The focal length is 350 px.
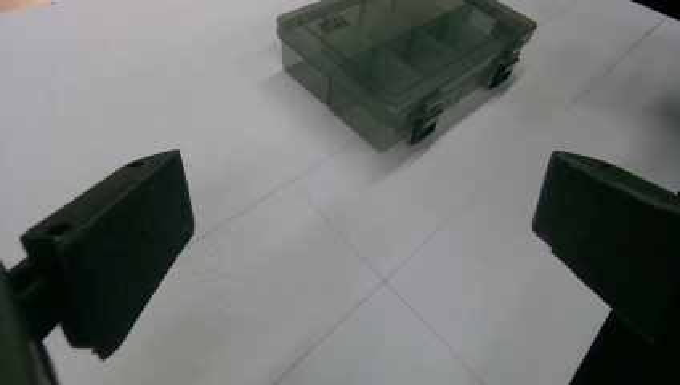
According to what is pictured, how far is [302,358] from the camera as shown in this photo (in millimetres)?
181

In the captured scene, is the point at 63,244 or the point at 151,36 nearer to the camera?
the point at 63,244

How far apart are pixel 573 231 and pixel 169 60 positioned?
1.060ft

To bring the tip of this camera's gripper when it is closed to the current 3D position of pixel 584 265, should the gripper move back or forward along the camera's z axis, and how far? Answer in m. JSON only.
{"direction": "back", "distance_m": 0.030}

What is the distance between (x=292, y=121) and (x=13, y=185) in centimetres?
18.4

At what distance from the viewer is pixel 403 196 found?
0.815ft

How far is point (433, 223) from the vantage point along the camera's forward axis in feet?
0.782

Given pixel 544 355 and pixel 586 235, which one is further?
pixel 544 355

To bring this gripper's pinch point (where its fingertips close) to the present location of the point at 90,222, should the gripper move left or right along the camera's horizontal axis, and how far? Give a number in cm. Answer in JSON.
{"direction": "left", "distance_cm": 4.7}

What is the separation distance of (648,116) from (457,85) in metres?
0.223

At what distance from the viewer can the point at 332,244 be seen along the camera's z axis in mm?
220

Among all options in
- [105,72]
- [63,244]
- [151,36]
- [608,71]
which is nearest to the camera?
[63,244]

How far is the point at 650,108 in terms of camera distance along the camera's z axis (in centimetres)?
34.5

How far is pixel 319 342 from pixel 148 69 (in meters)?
0.258

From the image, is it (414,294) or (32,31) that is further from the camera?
(32,31)

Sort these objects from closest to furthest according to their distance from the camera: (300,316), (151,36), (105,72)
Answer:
(300,316) < (105,72) < (151,36)

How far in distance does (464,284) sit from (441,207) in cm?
5.6

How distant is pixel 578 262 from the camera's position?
0.259 ft

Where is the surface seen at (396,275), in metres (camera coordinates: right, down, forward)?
(0.035, 0.051, 0.214)

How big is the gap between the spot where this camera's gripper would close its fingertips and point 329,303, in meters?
0.114

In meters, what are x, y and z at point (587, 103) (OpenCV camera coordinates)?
(0.242, -0.087, 0.337)

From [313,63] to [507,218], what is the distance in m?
0.183

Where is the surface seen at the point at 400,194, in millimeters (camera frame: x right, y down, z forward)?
(43, 1, 249)

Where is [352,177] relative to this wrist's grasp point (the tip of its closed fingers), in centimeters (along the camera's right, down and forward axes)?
(0.4, -0.7, 14.4)

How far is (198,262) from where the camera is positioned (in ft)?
0.666

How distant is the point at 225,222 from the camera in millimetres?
220

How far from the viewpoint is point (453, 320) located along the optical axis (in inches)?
7.99
